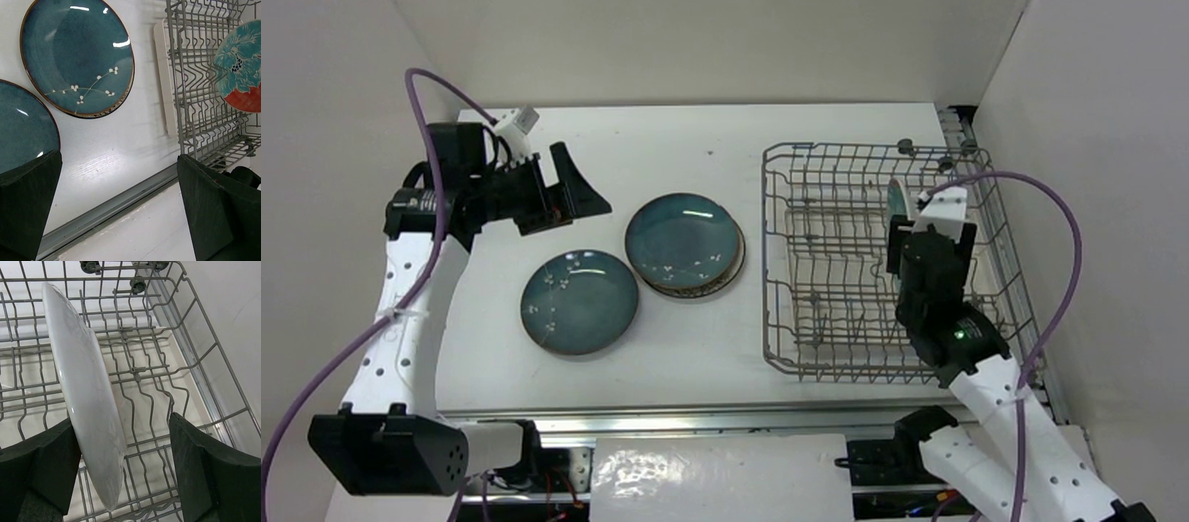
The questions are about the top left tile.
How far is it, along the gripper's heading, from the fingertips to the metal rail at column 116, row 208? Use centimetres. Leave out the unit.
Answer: 9.6
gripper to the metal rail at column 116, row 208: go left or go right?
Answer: left
